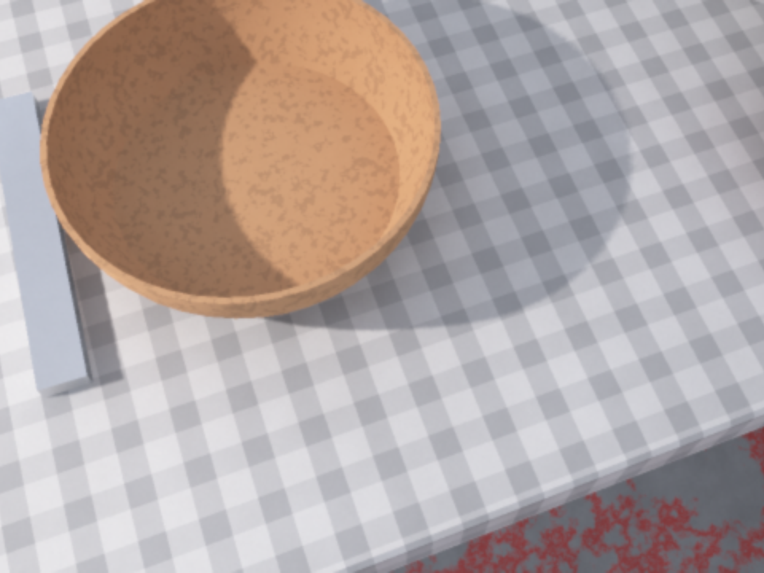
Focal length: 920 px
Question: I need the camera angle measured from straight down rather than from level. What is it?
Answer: 26°

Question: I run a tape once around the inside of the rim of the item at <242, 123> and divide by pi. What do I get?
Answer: 13.7 cm

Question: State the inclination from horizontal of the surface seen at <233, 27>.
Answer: 66°

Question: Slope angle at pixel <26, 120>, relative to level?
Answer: 0°

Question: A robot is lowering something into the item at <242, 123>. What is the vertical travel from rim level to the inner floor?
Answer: 3.5 cm

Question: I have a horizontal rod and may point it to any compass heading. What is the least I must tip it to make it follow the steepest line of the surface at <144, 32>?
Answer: 79°

